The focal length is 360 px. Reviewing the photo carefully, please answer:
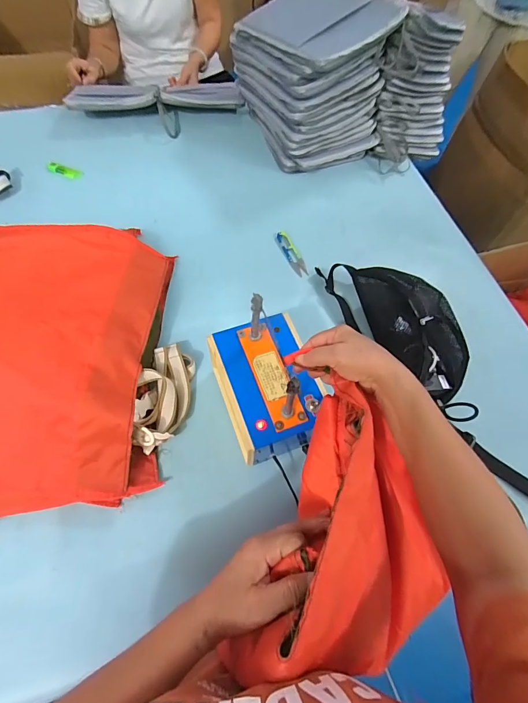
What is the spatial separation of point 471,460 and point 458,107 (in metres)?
1.868

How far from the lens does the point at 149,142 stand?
2.842 ft

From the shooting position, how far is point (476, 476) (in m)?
0.318

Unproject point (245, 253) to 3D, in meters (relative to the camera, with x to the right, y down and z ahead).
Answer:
(-0.039, -0.203, 0.742)

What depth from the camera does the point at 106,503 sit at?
502 mm

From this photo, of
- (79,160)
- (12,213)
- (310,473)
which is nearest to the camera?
(310,473)

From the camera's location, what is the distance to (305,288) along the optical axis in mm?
697

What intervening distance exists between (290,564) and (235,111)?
1017 millimetres

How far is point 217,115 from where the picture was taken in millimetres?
923

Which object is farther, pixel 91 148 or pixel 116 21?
pixel 116 21

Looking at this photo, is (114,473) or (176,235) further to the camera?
(176,235)

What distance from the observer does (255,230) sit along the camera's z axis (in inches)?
30.33

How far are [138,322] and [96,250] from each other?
14.8 cm

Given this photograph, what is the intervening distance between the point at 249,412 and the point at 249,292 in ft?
0.989

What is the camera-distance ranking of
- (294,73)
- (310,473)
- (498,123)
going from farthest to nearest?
(498,123), (294,73), (310,473)

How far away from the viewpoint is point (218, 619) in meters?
0.287

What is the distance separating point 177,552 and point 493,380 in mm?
578

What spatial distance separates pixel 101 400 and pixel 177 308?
0.234 metres

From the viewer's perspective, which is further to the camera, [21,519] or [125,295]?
[125,295]

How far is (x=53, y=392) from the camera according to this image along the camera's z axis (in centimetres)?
46.8

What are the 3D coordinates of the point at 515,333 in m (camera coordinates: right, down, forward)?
(0.445, -0.031, 0.634)

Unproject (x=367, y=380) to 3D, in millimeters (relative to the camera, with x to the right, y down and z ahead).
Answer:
(107, 30, 371)

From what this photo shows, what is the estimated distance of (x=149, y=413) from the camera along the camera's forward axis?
547 millimetres
